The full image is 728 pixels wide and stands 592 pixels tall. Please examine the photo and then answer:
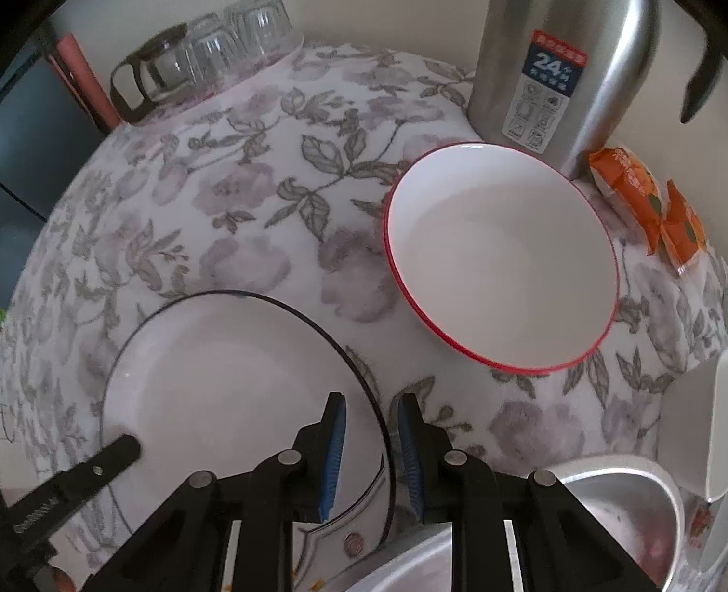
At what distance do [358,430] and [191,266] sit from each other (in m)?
0.154

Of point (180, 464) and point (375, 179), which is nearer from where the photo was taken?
point (180, 464)

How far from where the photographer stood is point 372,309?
0.163 metres

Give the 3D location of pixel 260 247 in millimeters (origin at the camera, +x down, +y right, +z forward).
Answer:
(-32, -66, 181)

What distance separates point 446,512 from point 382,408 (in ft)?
0.285

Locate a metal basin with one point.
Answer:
(604, 504)

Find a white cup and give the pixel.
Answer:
(711, 417)

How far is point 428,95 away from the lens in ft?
0.772

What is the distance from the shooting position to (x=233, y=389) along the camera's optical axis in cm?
15.1

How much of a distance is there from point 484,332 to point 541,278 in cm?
5.2

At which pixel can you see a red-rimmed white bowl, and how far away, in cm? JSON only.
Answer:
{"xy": [503, 253], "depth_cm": 16.9}

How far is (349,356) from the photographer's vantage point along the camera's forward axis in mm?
154

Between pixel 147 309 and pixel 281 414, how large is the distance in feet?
0.420

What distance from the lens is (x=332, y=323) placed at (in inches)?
6.33

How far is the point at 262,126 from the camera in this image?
23.1 cm

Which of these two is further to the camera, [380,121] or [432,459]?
[380,121]

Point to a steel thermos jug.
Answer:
(565,66)

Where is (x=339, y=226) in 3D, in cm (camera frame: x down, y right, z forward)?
(-4.4, -1.5, 18.2)

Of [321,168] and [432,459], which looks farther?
[321,168]

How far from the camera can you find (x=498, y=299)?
0.526 ft

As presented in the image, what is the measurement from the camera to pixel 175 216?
20.0cm
